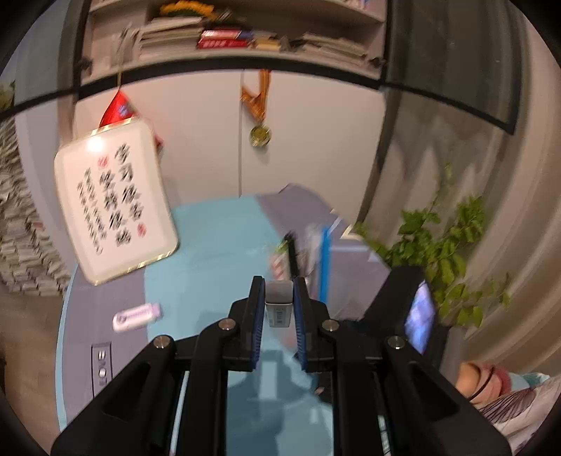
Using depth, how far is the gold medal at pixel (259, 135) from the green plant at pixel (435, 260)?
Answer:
26 inches
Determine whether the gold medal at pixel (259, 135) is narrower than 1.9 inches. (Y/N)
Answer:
N
